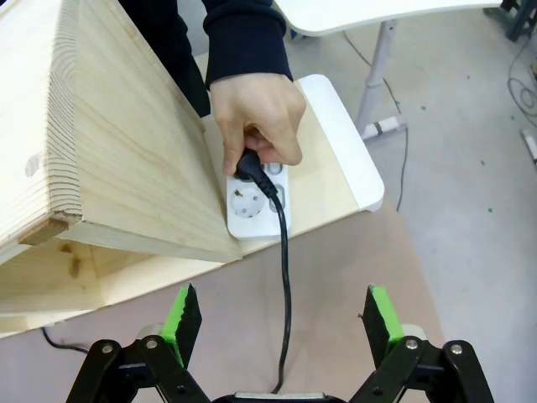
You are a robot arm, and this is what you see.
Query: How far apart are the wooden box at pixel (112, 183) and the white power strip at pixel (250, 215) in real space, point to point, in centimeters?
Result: 21.2
